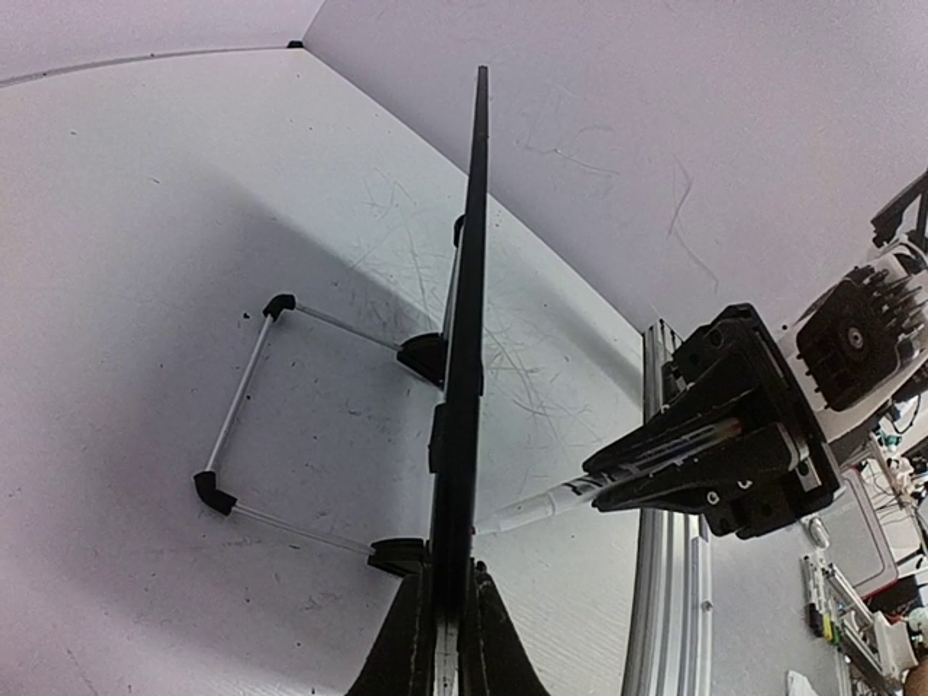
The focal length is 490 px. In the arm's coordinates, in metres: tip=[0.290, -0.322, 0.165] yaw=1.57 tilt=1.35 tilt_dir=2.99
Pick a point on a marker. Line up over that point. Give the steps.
Marker: pixel (585, 489)
Going straight down, the gripper lands at: (256, 669)
Error right in the picture ≈ 0.068 m
Error up in the picture ≈ 0.055 m
Picture right, in the arm's axes = (cos(yaw), sin(yaw)) = (cos(1.57), sin(1.57)) = (0.001, 1.000)
Picture up, in the arm's axes = (-sin(yaw), cos(yaw)) = (-1.000, 0.001)
Move = error right × picture right + error up × picture up = 0.068 × (0.001, 1.000) + 0.055 × (-1.000, 0.001) = (-0.055, 0.068) m
Target = tip + move = (0.290, -0.322) + (-0.055, 0.068) = (0.235, -0.254) m
Length of the move = √((-0.055)² + 0.068²) = 0.087 m
Lined up to begin with (within 0.02 m)? 0.087 ≥ 0.02, so no
